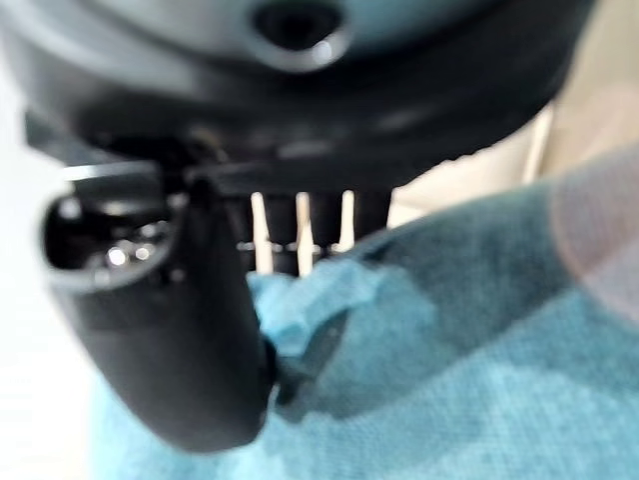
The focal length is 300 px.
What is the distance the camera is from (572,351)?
7.7cm

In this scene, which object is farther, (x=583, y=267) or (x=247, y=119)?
(x=583, y=267)

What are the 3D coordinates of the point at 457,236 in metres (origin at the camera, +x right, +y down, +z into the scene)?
(0.048, -0.005, 0.103)

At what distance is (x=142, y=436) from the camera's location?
0.351 ft

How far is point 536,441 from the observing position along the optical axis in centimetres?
7.1

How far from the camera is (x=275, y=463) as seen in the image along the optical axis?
0.092 m

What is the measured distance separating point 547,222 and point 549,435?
6.1cm

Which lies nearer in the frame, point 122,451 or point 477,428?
point 477,428

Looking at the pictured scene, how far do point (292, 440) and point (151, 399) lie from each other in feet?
0.149

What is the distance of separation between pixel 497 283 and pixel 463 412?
0.128 feet

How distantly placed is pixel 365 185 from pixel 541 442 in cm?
7.4

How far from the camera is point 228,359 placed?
0.070m

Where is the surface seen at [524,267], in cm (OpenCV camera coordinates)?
(6.4, 0.5, 9.4)

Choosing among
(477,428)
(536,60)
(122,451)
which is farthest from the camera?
(122,451)

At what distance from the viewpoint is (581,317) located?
82mm

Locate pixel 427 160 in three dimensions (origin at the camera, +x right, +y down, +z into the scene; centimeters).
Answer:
(2.3, -1.9, 6.3)

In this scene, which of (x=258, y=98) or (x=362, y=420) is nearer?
(x=258, y=98)

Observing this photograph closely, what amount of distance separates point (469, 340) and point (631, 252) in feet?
0.168

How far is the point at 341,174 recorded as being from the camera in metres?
0.066

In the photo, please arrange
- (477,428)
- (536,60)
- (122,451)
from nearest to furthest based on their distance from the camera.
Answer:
1. (536,60)
2. (477,428)
3. (122,451)

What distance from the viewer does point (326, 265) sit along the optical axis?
0.373ft

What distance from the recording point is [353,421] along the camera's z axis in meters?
0.086

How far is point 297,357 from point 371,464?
36mm
